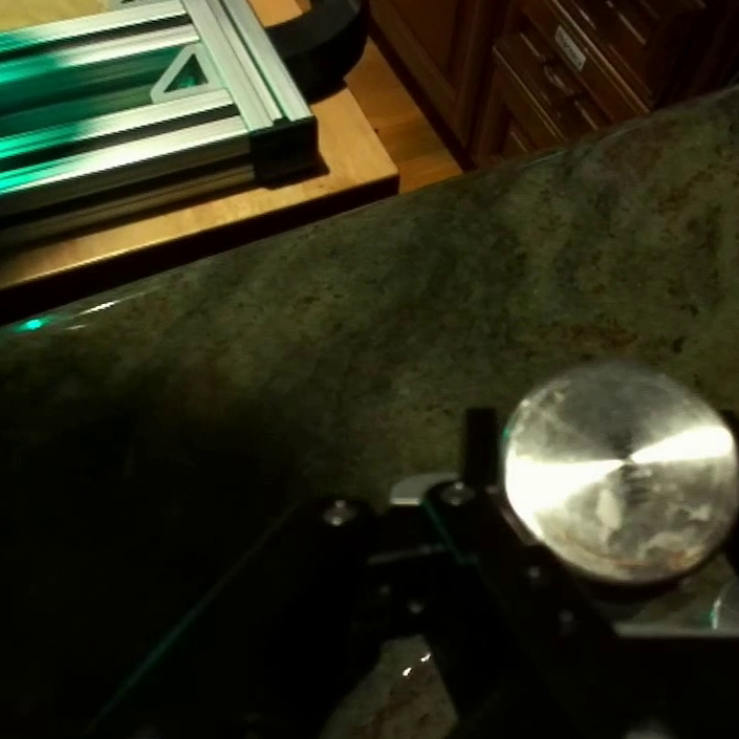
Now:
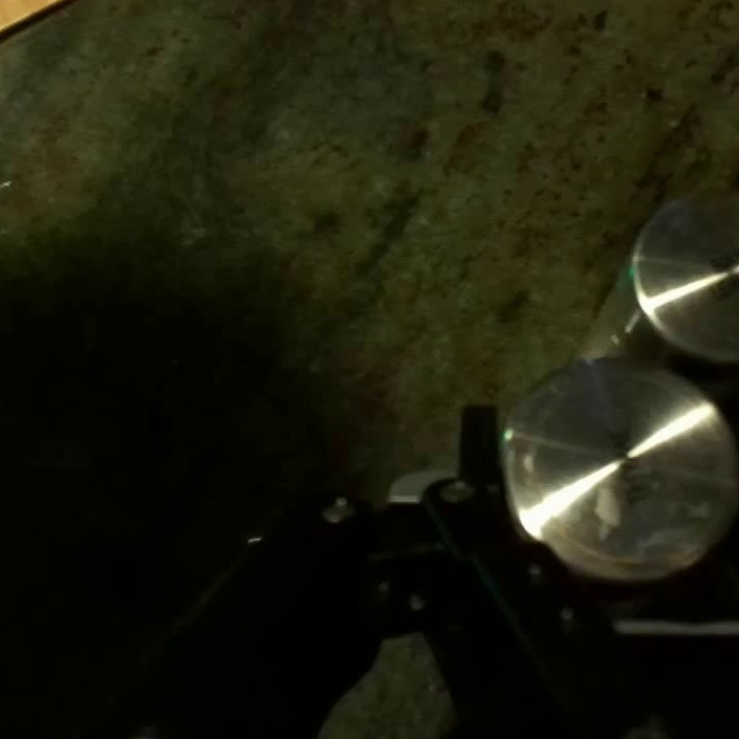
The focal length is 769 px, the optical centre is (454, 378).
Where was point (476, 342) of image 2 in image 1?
hidden
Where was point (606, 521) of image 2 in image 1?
moved
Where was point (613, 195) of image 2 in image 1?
hidden
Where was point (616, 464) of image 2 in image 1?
moved
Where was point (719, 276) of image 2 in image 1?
out of view
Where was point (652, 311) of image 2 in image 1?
hidden
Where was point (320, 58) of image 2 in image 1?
[444, 331]
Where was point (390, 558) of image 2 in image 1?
on the gripper
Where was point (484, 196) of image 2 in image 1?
hidden
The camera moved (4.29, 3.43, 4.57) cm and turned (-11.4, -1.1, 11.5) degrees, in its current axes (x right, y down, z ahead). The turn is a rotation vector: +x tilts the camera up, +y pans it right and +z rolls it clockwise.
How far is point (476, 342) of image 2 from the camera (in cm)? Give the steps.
Match in image 1: hidden, so can't triangulate
Estimated depth ≈ 26.4 cm
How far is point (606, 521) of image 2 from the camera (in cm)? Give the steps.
Match in image 1: it moved, so can't triangulate
Estimated depth ≈ 13.6 cm
